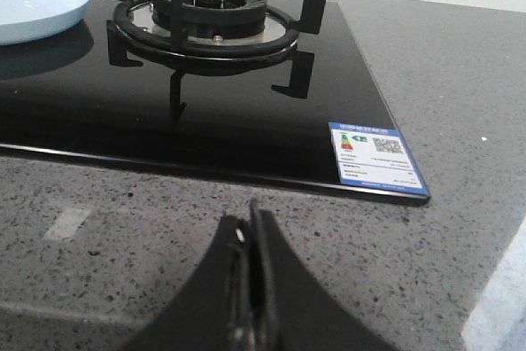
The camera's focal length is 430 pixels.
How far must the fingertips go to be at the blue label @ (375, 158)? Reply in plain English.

Straight-line range from the fingertips to the blue label @ (375, 158): 15.8 cm.

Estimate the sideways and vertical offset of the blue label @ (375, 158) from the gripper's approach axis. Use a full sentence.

The alignment correction needed for the blue label @ (375, 158) in gripper coordinates is 7.5 cm right and 3.5 cm down.

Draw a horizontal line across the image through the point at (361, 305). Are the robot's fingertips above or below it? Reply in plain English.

In the image, the robot's fingertips are above the point at (361, 305).

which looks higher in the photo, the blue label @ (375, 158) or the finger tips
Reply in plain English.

The blue label @ (375, 158) is higher in the photo.

